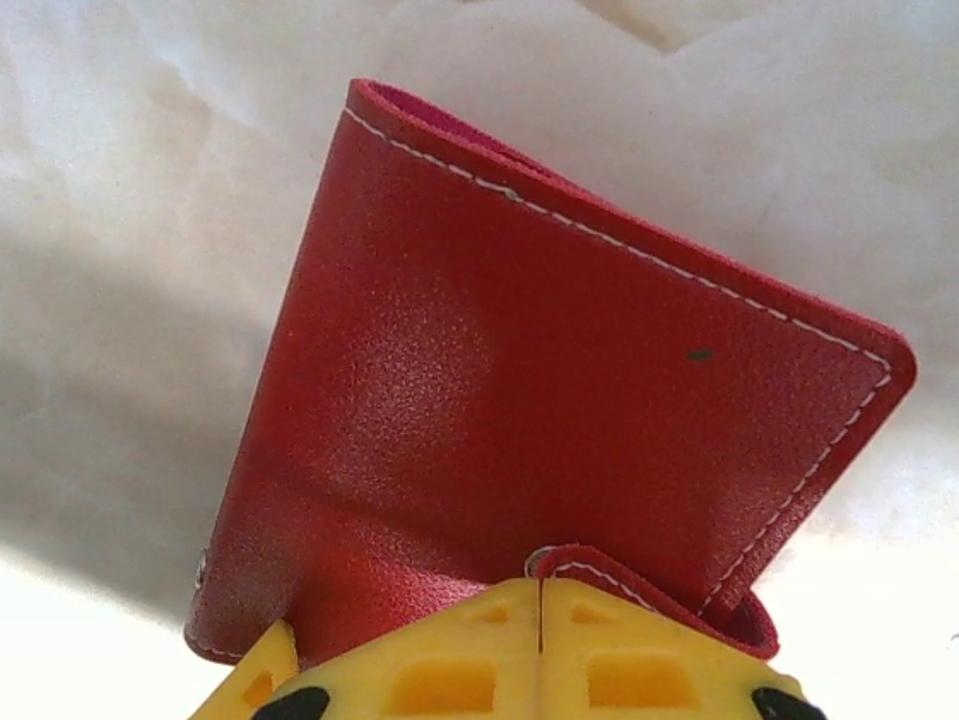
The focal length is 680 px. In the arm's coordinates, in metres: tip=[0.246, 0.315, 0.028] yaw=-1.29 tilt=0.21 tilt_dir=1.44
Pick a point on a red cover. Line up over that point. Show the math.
Red cover: pixel (513, 370)
Spot straight below the gripper: (565, 528)
Error right in the image: about -0.005 m
Error up in the image: about 0.035 m
Image right, in the arm's axes = (cos(yaw), sin(yaw)) = (cos(-1.29), sin(-1.29)) = (0.277, -0.961)
Image up, in the arm's axes = (-sin(yaw), cos(yaw)) = (0.961, 0.277)
Move = error right * image right + error up * image up = -0.005 * (0.277, -0.961) + 0.035 * (0.961, 0.277) = (0.032, 0.015) m
Target = tip + move = (0.246, 0.315) + (0.032, 0.015) = (0.278, 0.330) m
Distance to move = sqrt(0.032^2 + 0.015^2) = 0.035 m
Lined up before moving (within 0.02 m)? 0.035 >= 0.02, so no
